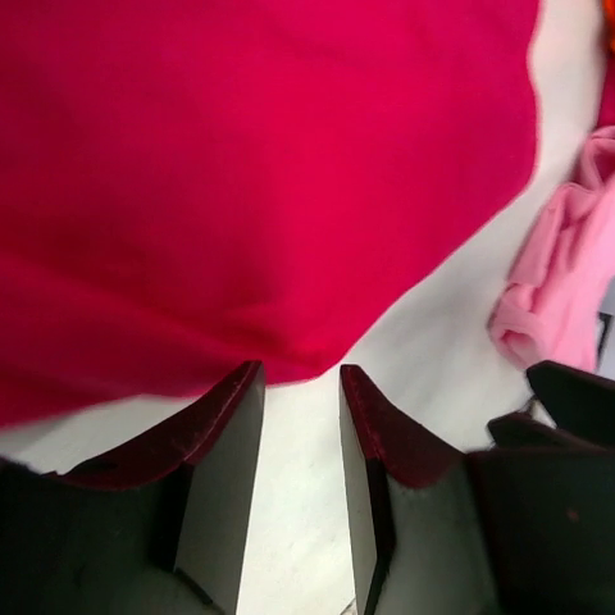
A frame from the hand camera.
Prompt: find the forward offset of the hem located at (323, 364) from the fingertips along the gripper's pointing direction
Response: 3 centimeters.

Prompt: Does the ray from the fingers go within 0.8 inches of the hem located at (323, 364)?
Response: No.

